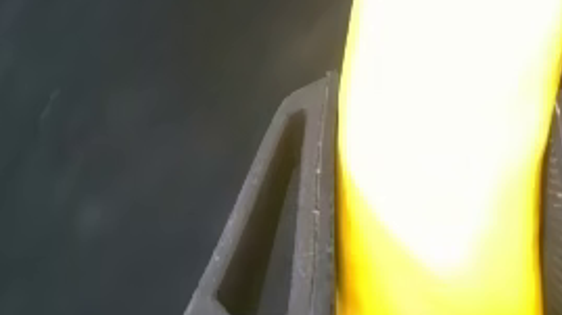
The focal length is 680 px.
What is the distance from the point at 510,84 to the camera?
3.58 inches

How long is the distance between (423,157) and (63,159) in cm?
13.8

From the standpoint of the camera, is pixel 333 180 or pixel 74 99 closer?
pixel 333 180

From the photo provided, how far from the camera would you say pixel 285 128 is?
0.10 metres

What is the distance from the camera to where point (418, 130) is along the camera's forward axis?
0.304 feet

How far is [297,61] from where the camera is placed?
195 mm

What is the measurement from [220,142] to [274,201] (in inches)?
4.15

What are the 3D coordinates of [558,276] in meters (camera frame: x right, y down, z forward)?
(0.038, 0.016, 0.088)

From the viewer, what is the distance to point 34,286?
0.20 m

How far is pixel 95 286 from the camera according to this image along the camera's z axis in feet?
0.66

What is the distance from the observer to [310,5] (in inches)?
7.69

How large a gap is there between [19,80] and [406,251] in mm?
150

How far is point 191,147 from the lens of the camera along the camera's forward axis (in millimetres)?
199

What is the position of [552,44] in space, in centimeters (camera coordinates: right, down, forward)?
(3.9, -1.6, 9.2)

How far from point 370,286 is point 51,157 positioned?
13.5 cm

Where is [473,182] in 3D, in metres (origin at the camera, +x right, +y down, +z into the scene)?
(0.027, 0.003, 0.091)

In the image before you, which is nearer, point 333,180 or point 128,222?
point 333,180

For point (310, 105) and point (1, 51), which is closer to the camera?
point (310, 105)

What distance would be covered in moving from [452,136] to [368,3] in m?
0.02

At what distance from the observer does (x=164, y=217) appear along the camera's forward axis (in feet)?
0.66
